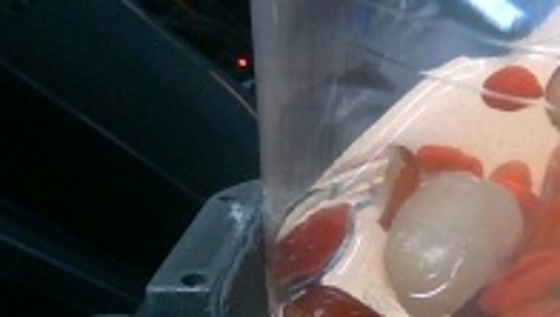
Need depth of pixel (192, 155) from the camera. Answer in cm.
137.4 cm
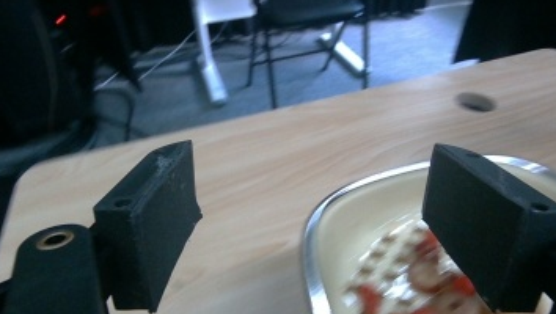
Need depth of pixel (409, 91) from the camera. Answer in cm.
47.5 cm
